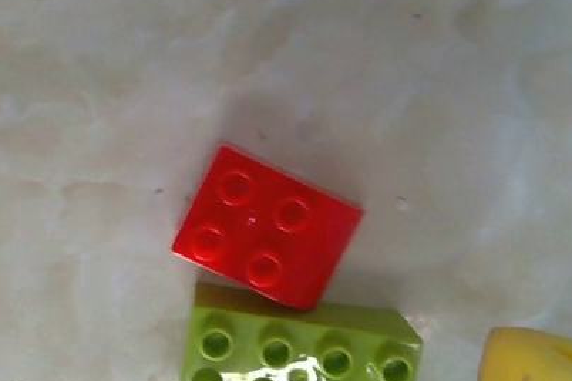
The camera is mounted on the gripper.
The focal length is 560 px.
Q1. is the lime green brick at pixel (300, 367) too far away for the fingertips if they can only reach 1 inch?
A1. yes

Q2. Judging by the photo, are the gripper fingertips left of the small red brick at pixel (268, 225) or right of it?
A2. left

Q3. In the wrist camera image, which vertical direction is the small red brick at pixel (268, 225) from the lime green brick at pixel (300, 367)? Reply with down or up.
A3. up

